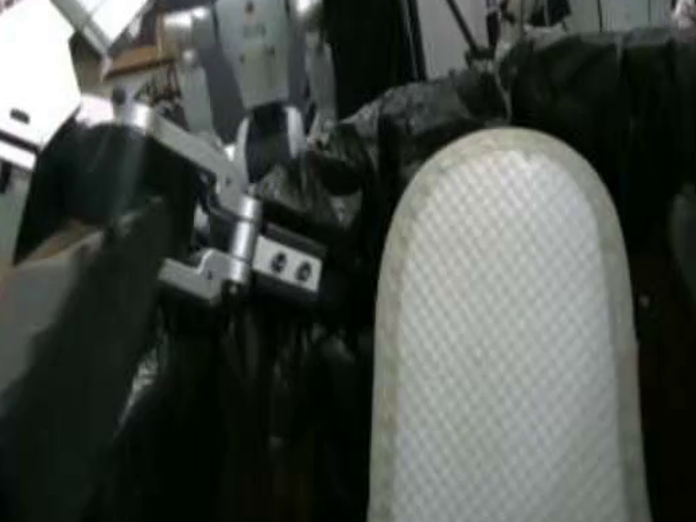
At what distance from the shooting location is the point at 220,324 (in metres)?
0.255

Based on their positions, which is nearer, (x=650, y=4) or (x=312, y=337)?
(x=312, y=337)

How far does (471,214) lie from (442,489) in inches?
2.98

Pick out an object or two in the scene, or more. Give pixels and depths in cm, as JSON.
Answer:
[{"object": "slipper", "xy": [506, 389], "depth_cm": 23.7}]

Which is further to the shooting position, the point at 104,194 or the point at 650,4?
the point at 650,4

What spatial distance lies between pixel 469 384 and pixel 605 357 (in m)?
0.049

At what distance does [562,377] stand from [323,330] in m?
0.094

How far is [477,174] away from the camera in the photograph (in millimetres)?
240

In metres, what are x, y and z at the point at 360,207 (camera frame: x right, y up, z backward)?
(0.005, 0.016, -0.266)

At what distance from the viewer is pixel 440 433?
0.788 ft

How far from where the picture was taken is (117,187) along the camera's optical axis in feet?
0.701

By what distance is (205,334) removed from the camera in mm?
255

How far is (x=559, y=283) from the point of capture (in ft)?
0.764

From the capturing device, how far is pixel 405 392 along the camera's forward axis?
244 mm

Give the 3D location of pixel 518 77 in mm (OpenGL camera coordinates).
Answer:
(66, 53, -249)

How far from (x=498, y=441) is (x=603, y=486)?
0.127 feet

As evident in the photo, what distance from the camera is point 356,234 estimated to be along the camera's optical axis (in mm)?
265

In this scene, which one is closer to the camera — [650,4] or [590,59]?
[590,59]
